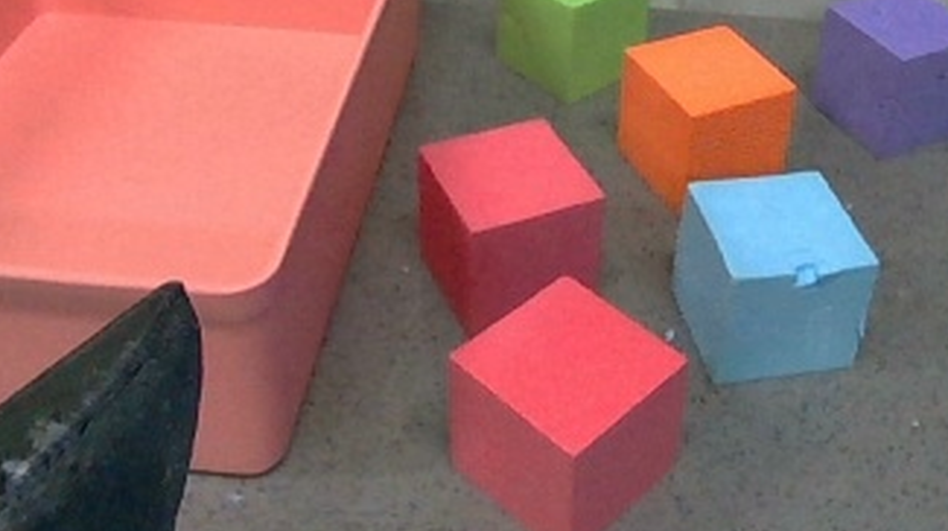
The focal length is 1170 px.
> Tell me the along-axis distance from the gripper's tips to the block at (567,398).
approx. 8.1 inches
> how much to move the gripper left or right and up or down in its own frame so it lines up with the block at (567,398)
left 0.4 inches, then down 7.9 inches
